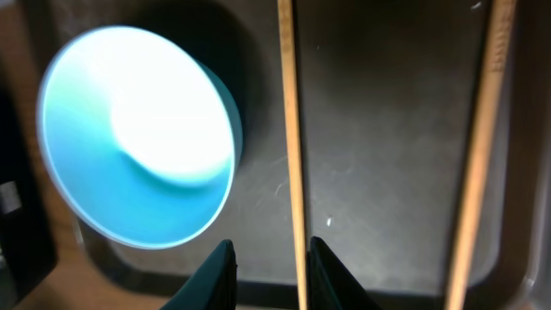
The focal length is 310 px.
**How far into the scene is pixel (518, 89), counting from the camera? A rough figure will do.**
15 centimetres.

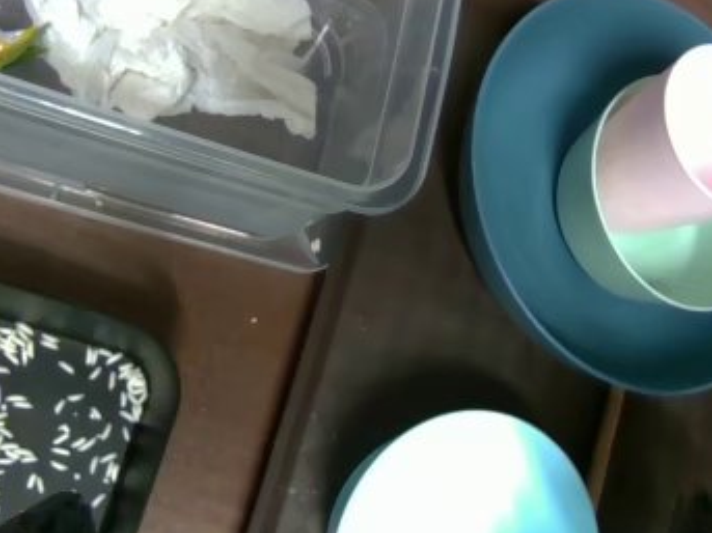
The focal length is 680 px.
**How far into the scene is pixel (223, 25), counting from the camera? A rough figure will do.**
28 centimetres.

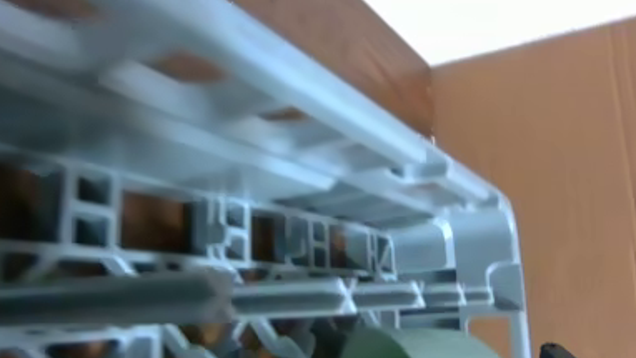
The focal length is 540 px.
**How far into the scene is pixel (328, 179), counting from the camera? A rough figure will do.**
22 centimetres.

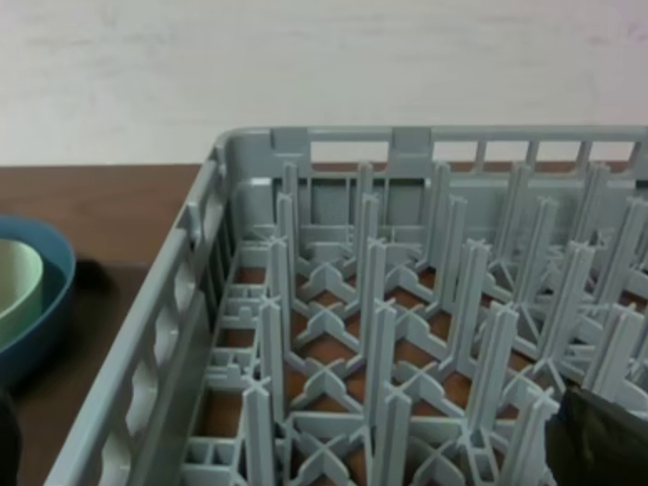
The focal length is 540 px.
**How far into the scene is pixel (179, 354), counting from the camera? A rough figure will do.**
27 centimetres.

